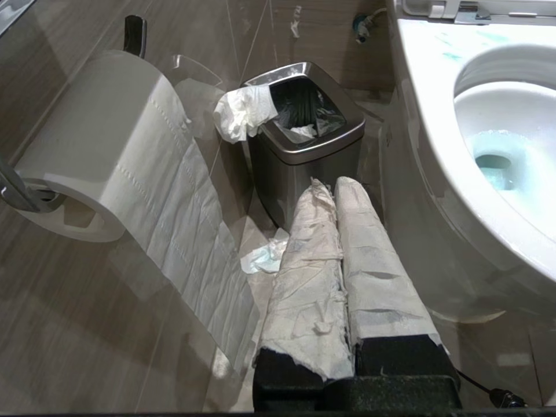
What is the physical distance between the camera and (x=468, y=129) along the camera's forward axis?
61.5 cm

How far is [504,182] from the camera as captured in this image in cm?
66.5

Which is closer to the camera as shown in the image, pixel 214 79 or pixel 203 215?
pixel 203 215

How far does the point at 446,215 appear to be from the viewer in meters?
0.45

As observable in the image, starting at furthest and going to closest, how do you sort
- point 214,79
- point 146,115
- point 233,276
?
point 214,79, point 233,276, point 146,115

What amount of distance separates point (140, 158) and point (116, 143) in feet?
0.06

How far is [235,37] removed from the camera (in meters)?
0.71

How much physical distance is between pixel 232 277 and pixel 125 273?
0.385 feet

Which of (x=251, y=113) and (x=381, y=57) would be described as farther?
(x=381, y=57)

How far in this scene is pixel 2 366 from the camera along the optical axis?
0.882 ft

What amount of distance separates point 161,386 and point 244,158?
49.0cm

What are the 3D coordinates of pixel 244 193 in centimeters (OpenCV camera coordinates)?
(-7.7, -3.6, 88.8)

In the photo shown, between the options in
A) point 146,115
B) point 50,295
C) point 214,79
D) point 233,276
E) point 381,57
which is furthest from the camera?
point 381,57

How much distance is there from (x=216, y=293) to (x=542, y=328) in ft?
2.25

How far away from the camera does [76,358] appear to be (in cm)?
34.4

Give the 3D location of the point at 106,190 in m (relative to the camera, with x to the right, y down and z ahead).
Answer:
(-0.095, -0.010, 0.215)

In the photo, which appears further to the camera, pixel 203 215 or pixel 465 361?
pixel 465 361

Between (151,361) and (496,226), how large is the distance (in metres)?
0.44

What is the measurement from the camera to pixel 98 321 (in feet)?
1.21

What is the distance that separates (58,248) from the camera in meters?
0.31

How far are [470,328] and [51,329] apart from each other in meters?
0.72

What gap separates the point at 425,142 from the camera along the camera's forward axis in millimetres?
486

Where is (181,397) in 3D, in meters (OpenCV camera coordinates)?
(-0.150, 0.295, 0.593)
